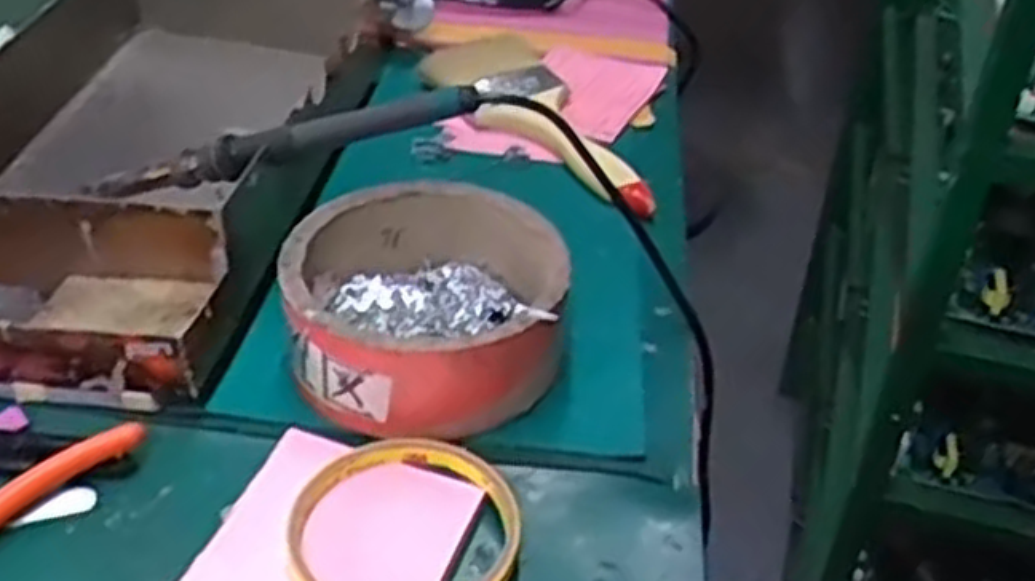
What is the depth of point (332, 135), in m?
0.49
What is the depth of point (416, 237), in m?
0.45
